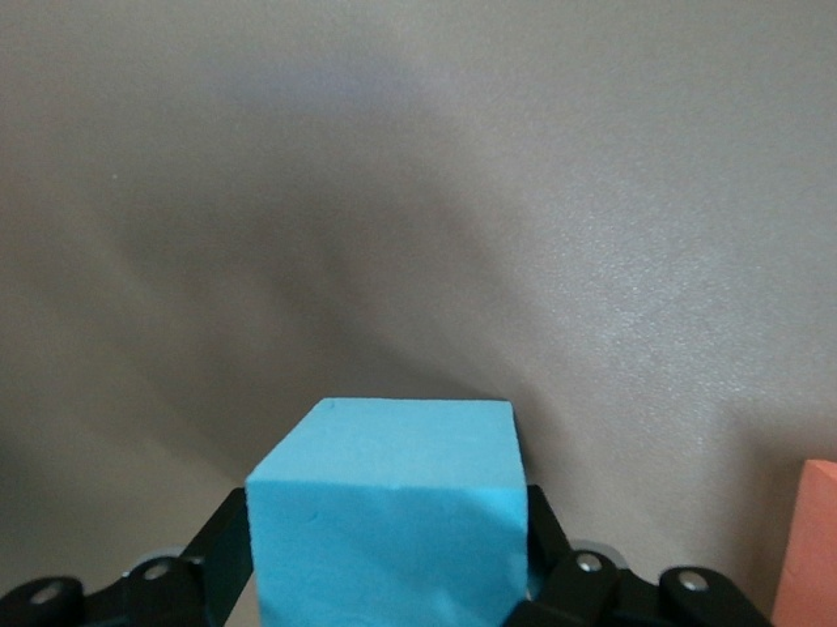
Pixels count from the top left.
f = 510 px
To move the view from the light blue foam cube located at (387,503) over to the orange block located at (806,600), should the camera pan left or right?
right
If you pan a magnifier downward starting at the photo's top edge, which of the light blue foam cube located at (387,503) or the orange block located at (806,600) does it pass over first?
the light blue foam cube
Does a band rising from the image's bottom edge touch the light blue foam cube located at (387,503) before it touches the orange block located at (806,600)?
no
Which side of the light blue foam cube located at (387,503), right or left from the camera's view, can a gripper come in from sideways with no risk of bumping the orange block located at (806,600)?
left
